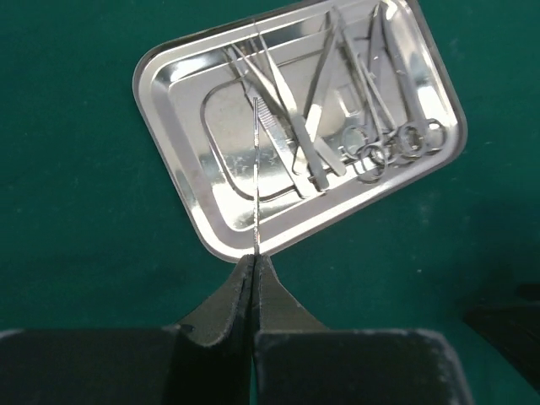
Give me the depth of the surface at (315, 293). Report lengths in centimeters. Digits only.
25.0
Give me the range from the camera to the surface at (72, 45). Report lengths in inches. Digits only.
8.8
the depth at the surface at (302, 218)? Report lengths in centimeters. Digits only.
25.3
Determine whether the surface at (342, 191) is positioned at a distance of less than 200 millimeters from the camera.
no
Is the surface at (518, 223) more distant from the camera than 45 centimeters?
no
